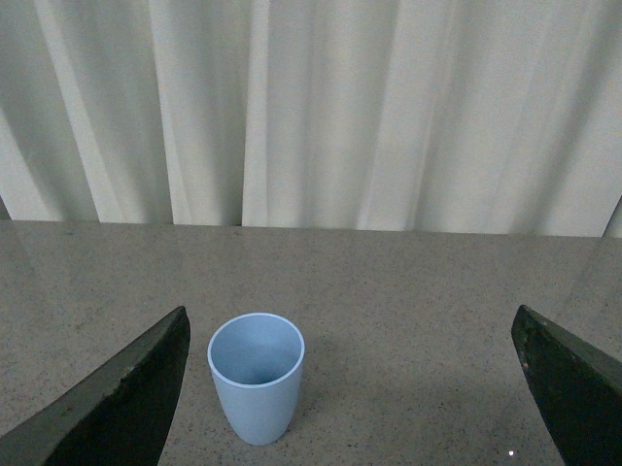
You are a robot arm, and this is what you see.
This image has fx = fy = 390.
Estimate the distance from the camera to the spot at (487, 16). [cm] 50.5cm
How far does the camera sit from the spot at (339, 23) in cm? 53.8cm
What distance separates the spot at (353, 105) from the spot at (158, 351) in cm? 57.7cm
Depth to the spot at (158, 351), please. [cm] 8.2cm
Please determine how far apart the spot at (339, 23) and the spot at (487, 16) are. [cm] 19.5cm
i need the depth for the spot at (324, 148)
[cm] 64.3cm
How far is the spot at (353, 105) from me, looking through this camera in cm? 60.1cm
